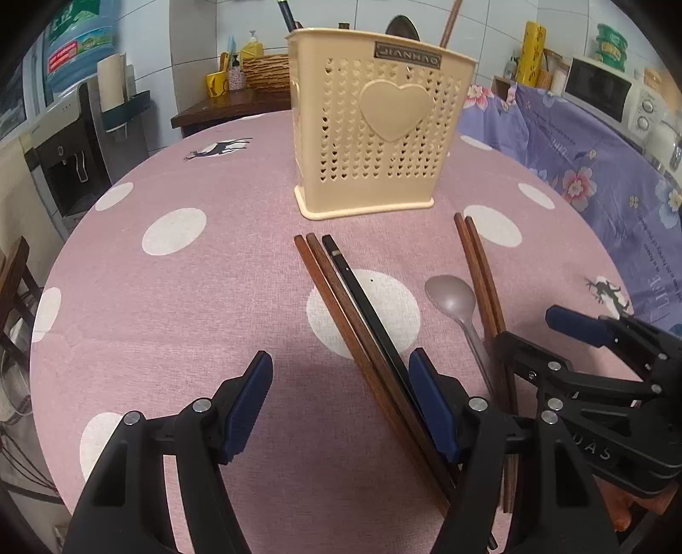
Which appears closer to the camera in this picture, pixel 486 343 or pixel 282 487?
pixel 282 487

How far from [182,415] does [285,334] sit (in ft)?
0.285

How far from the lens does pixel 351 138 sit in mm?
168

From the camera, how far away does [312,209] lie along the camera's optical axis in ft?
0.699

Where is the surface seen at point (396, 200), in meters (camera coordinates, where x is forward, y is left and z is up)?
(0.228, -0.050, 0.078)

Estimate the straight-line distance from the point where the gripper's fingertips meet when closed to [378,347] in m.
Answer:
0.026

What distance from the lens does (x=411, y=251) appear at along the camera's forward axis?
7.89 inches

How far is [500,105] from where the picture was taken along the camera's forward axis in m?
0.569

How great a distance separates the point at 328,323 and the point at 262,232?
101 millimetres

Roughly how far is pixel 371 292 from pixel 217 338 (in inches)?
4.04

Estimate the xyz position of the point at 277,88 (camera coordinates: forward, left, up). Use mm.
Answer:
(595, 191, 585)

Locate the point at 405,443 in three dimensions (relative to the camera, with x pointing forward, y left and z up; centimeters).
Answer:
(11.0, -3.2, -7.8)

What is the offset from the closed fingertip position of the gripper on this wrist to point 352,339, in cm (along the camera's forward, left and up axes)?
(1.3, -0.6, 0.5)

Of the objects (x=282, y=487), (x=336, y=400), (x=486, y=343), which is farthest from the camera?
(x=486, y=343)

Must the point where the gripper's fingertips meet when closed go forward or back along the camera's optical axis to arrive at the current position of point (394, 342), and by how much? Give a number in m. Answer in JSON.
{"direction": "forward", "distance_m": 0.019}

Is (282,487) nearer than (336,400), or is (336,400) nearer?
(282,487)

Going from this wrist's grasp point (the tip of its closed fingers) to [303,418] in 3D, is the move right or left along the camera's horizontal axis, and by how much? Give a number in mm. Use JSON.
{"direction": "left", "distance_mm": 19}

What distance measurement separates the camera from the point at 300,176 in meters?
0.208

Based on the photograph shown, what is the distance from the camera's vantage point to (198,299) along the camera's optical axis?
0.159 meters

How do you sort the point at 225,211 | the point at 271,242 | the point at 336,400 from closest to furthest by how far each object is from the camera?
the point at 336,400 < the point at 271,242 < the point at 225,211

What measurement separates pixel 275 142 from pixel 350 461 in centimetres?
39.0

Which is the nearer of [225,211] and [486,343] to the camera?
[486,343]

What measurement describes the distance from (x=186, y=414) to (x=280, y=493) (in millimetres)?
66

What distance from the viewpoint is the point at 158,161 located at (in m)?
0.315

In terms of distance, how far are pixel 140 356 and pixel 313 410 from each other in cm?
11.7

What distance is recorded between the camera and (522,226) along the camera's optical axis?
246mm

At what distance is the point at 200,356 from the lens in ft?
0.439
